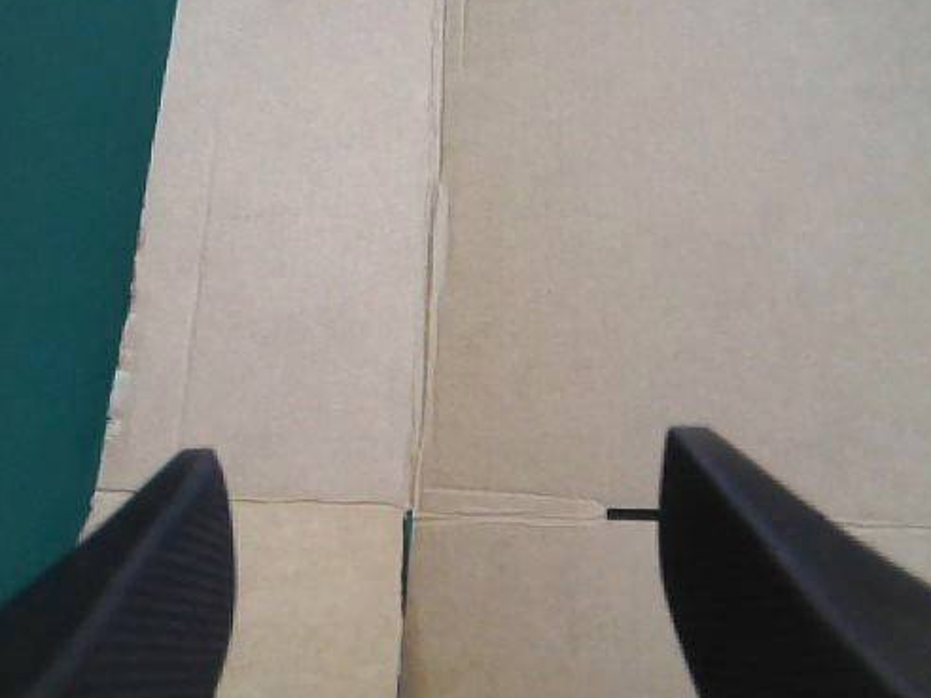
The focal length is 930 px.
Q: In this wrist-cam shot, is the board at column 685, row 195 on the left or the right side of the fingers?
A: From what I can see, right.
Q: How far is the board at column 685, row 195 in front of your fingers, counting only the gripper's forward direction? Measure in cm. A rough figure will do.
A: About 21 cm along the axis.
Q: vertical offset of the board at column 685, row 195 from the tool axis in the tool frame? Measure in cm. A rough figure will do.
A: Move the gripper 2 cm down.
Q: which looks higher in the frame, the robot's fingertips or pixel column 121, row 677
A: The robot's fingertips are higher in the frame.
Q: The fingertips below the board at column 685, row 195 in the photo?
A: Yes.
